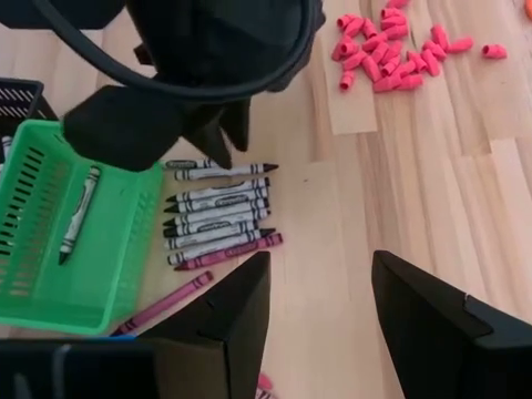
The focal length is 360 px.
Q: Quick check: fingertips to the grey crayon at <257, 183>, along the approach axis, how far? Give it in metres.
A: 0.201 metres.
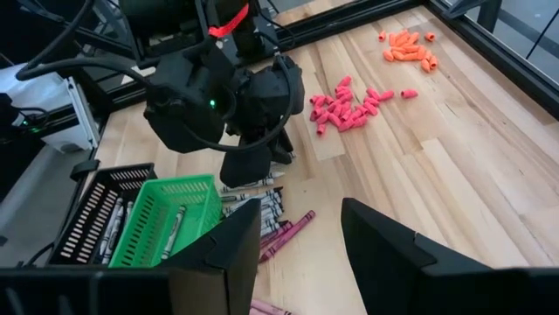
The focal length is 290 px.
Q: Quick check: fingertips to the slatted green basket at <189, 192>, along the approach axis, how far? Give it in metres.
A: 0.263 metres.
